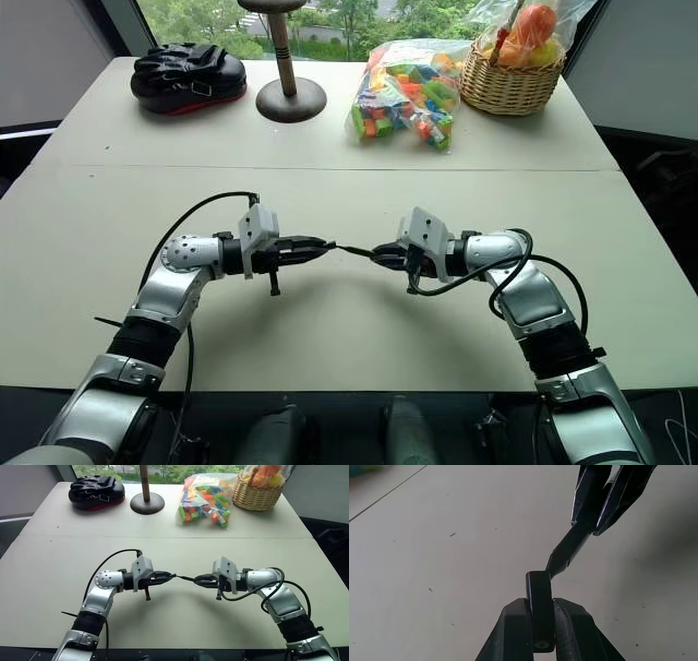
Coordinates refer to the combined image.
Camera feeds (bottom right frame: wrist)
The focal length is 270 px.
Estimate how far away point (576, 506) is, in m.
0.14
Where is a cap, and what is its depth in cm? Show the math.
Pixel: (540, 607)
Edge pixels: (536, 571), (546, 652)
Size in the image = √((546 − 536)² + (652 − 571)²) = 82 px
Real size ≈ 3.1 cm
Distance from the camera = focal length × real size / size in the image = 270 × 3.1 / 82 = 10.2 cm
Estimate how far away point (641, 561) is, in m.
0.17
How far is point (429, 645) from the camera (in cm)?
13.5
